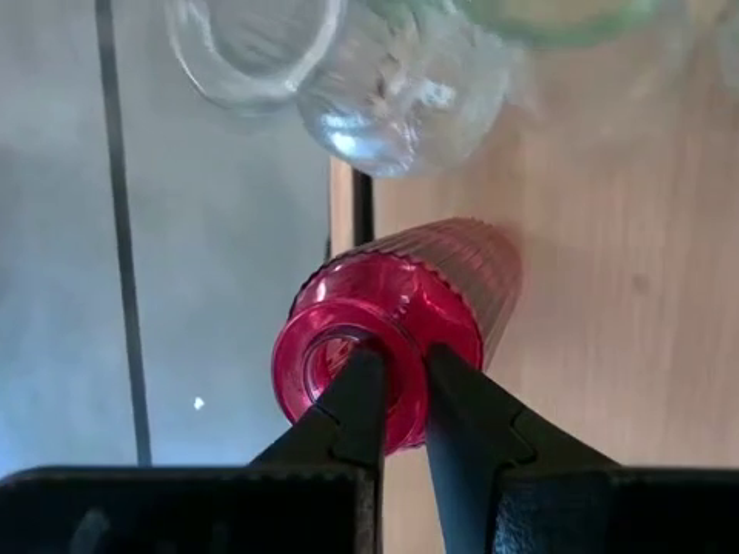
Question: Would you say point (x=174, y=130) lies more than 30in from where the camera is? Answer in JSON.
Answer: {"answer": true}

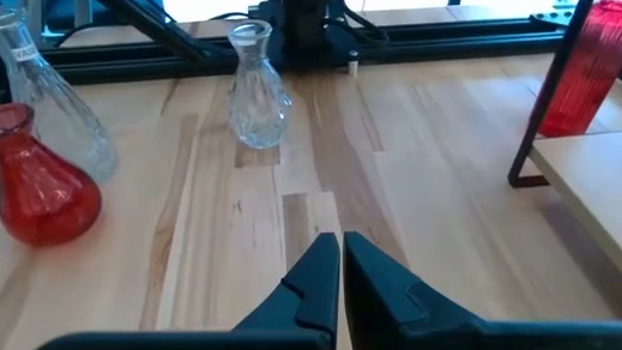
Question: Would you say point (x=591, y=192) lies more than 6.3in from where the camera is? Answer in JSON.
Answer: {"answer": true}

